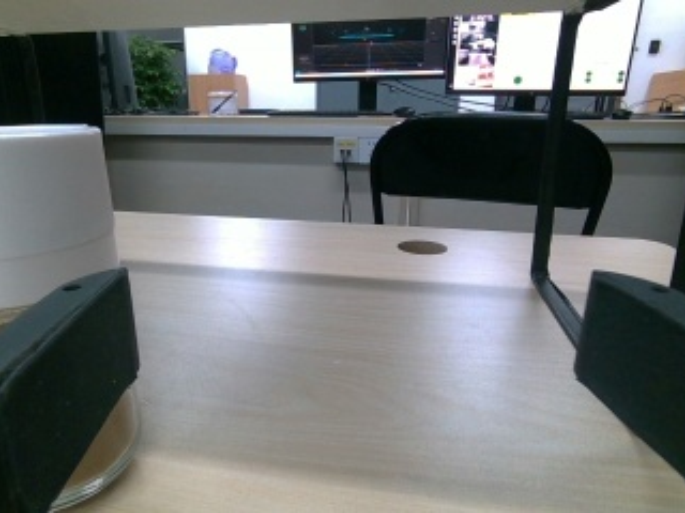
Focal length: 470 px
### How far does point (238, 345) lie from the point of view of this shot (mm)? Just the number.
277

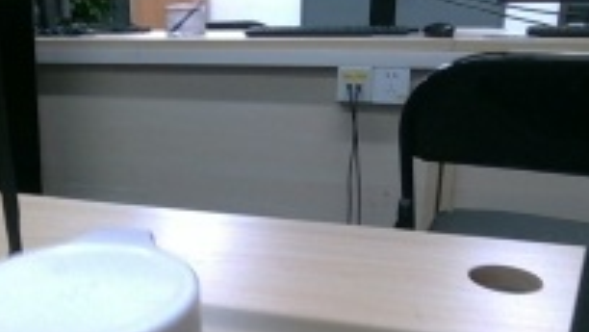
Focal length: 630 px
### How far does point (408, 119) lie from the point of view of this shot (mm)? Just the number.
959

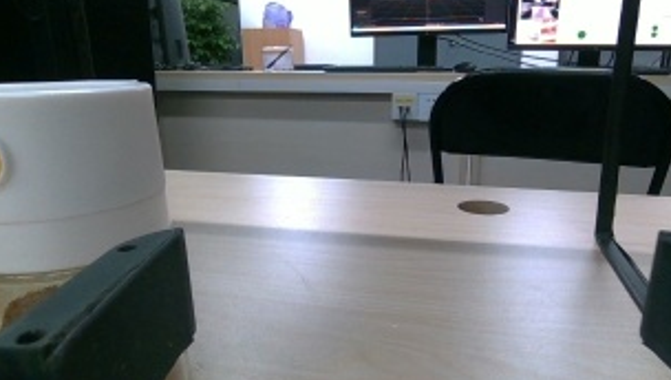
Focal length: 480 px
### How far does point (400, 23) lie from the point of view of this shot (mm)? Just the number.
1826

